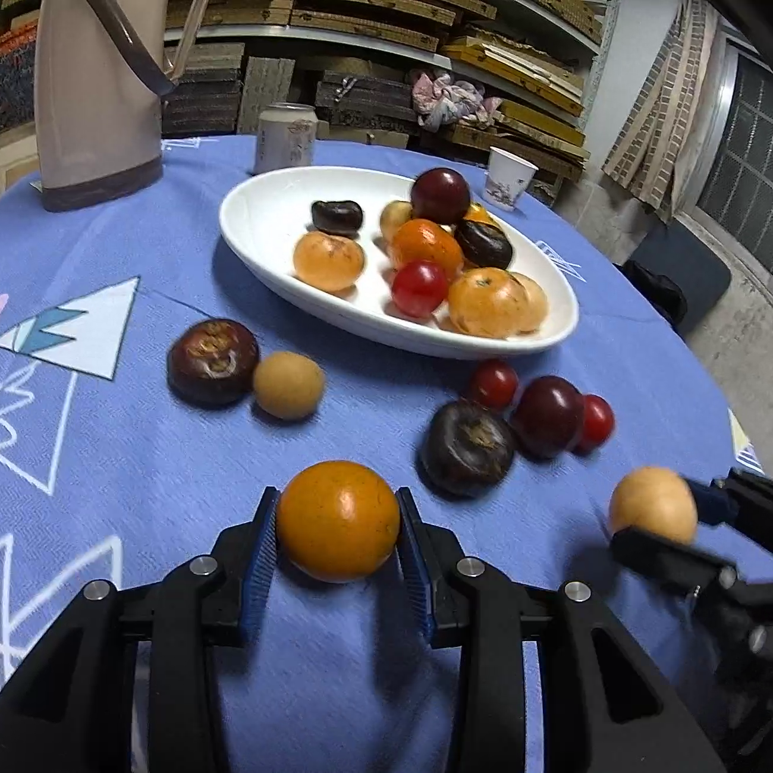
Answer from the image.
The span of the small tan fruit at (288, 385) from edge to edge is 2.9 centimeters.
The span of the orange fruit at (338, 521) from edge to edge is 3.6 centimeters.
Comparing how far the paper cup and the plum are from the camera, the nearer is the plum.
In this photo, of the white oval plate and the dark fruit at (213, 361), the more distant one is the white oval plate.
The distance of the paper cup at (509, 179) from the orange fruit at (338, 521) is about 52.3 centimeters.
